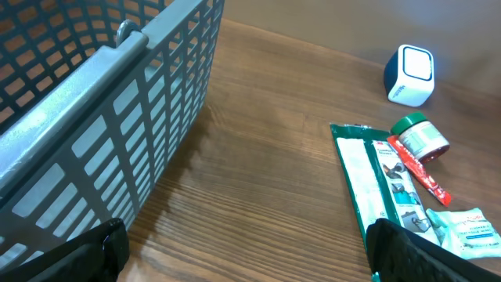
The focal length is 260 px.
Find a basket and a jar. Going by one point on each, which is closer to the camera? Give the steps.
Basket: at (105, 74), depth ≈ 13.1 cm
Jar: at (423, 140), depth ≈ 46.8 cm
Comparison: 13.1 < 46.8
Answer: basket
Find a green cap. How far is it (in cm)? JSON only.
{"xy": [411, 120], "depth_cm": 49.5}
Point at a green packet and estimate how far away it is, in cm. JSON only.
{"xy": [385, 198], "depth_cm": 42.4}
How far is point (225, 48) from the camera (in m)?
0.611
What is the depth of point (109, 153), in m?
0.189
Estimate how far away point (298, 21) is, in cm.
66.1
